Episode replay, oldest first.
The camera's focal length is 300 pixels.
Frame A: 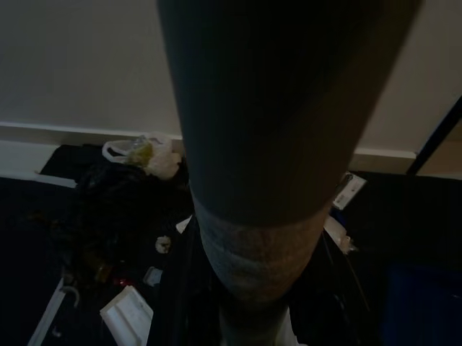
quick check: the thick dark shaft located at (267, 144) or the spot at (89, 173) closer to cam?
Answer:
The thick dark shaft located at (267, 144).
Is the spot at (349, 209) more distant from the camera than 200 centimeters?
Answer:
No.
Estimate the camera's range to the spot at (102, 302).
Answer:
70 centimeters.
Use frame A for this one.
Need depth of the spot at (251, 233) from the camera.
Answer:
6 centimeters.
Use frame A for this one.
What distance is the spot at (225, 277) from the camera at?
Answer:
6 centimeters.
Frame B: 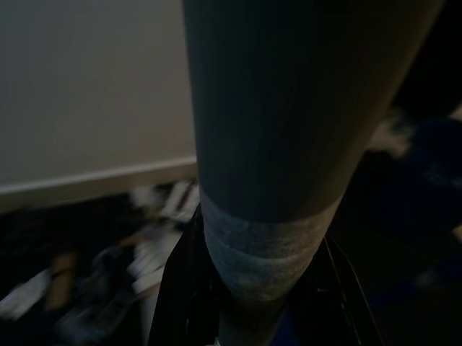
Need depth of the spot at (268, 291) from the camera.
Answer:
6 centimeters.
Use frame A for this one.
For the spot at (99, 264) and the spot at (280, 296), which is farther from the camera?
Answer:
The spot at (99, 264).
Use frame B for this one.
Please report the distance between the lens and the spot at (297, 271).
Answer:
6 centimeters.
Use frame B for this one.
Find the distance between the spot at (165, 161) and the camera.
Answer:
78 centimeters.
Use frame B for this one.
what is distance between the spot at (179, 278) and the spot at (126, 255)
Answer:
71 centimeters.
